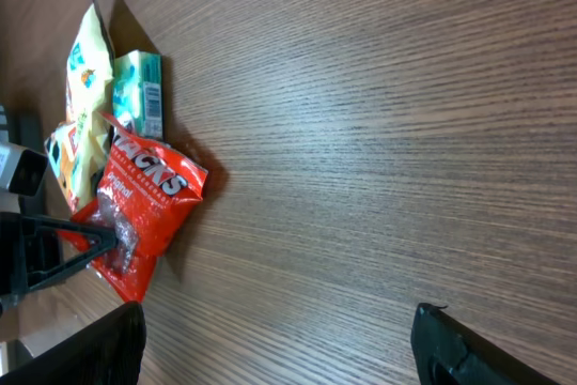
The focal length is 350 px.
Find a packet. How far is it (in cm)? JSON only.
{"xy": [138, 107], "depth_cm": 29.6}
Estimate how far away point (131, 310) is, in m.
0.087
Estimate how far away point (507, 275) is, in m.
0.143
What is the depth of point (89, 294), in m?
0.475
